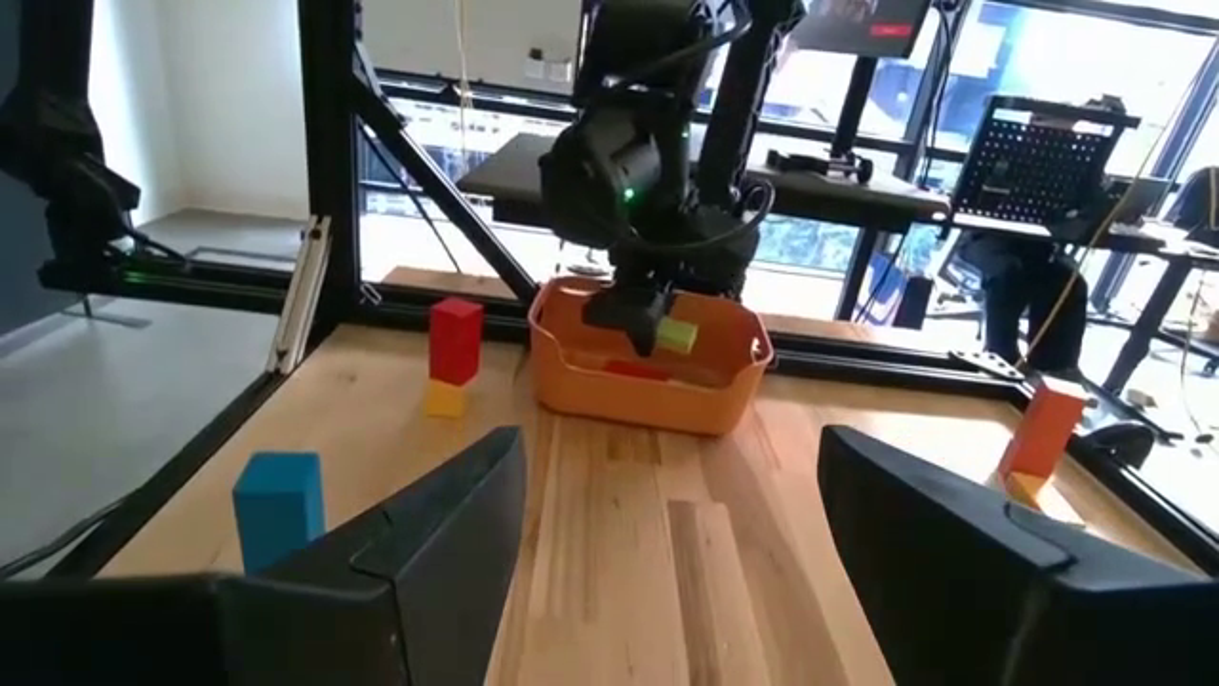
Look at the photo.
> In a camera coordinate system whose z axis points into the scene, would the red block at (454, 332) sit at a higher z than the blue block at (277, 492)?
yes
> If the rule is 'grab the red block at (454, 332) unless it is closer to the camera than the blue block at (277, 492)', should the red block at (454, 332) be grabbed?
yes
